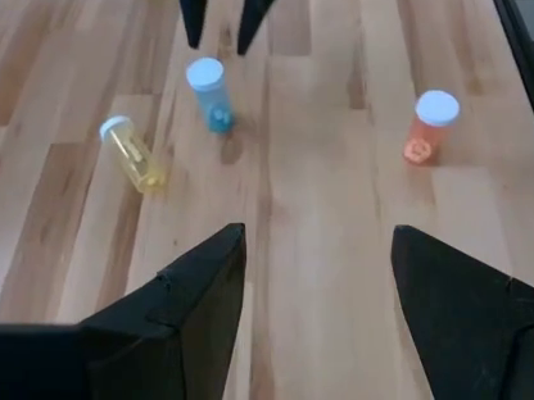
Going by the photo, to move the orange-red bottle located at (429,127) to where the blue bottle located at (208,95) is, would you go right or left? left
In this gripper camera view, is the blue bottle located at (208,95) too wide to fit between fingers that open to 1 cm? yes
